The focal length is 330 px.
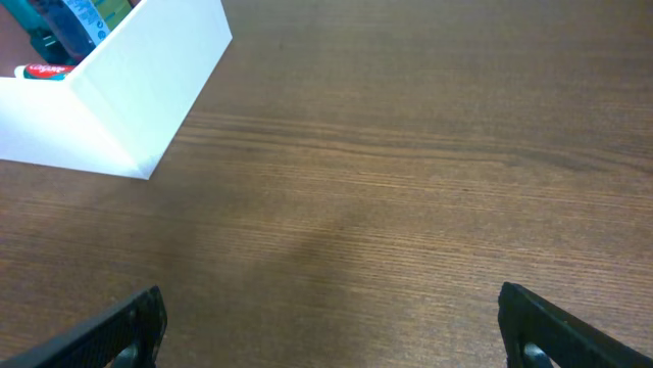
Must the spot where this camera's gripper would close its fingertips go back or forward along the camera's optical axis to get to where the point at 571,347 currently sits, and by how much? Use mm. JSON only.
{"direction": "back", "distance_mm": 28}

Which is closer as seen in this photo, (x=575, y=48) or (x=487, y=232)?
(x=487, y=232)

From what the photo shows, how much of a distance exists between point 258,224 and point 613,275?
218 mm

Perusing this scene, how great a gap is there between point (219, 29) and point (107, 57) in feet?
0.491

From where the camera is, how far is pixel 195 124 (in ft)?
0.943

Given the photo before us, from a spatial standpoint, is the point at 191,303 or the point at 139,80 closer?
the point at 191,303

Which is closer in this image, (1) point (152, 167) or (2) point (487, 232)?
(2) point (487, 232)

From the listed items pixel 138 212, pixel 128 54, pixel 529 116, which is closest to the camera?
pixel 128 54

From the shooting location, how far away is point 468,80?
0.294 meters

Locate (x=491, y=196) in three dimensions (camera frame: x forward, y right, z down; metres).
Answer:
(0.226, 0.115, 0.010)

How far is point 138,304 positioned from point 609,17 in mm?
461

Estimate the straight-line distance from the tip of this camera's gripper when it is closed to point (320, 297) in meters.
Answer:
0.107

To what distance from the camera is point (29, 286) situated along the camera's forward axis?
21.4cm

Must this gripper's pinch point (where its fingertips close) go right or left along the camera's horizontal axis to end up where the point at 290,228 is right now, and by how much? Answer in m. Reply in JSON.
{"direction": "left", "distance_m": 0.022}

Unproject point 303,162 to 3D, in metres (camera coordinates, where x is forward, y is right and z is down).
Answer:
(0.255, -0.015, -0.016)

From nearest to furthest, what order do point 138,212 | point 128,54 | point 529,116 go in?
point 128,54
point 138,212
point 529,116

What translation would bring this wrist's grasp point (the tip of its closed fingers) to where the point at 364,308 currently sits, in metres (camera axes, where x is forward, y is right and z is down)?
(0.097, 0.024, 0.038)

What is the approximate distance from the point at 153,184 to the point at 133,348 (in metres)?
0.195

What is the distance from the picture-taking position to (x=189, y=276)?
0.210 m

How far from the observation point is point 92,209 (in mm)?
245

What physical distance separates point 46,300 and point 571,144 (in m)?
0.379

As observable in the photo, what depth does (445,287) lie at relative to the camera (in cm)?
19.5

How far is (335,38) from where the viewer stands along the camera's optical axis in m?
0.346

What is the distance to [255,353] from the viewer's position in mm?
182

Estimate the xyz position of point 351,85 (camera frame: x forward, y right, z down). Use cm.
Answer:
(30.2, 2.5, -8.9)

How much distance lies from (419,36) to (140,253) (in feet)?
1.044

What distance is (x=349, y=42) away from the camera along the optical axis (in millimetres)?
339
